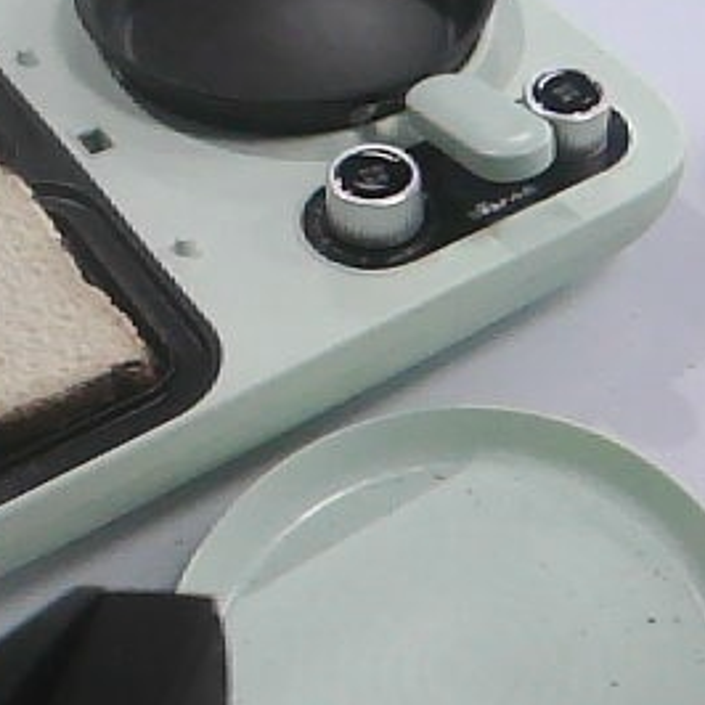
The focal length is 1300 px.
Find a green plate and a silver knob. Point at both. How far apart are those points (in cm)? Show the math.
Green plate: at (499, 637), depth: about 41.4 cm
Silver knob: at (375, 202), depth: about 43.2 cm
Gap across the image: about 14.7 cm
Depth gap = 43.2 - 41.4 = 1.8 cm
Distance = sqrt(gap across the image^2 + depth gap^2) = sqrt(14.7^2 + 1.8^2) = 14.8 cm
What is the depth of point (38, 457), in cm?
38.3
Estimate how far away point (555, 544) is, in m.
0.436
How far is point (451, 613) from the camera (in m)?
0.419
